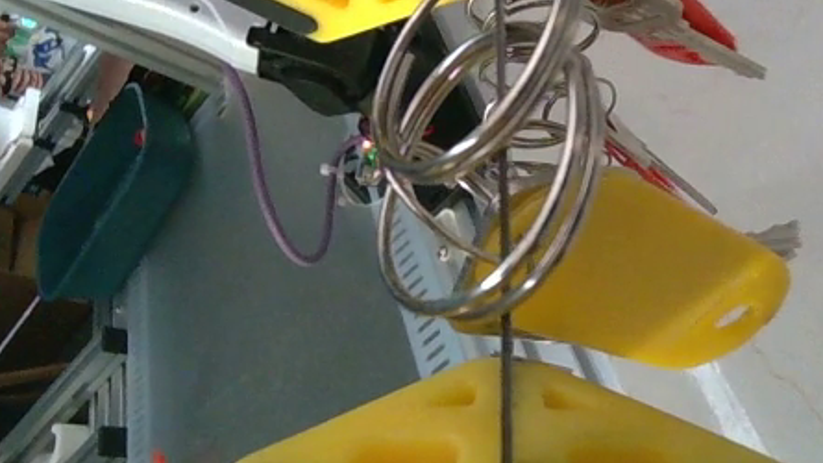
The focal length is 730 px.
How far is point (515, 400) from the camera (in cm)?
7.8
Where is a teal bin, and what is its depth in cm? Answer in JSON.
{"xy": [91, 249], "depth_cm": 78.0}
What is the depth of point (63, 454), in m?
0.74
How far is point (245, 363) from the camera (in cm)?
61.1
